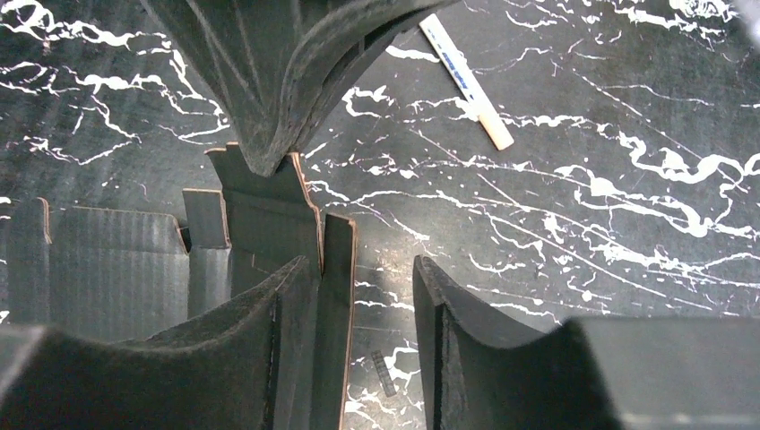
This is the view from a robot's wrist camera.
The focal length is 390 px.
Point to a white stick, then give the depth in centimetres.
[468, 82], 27.8 centimeters

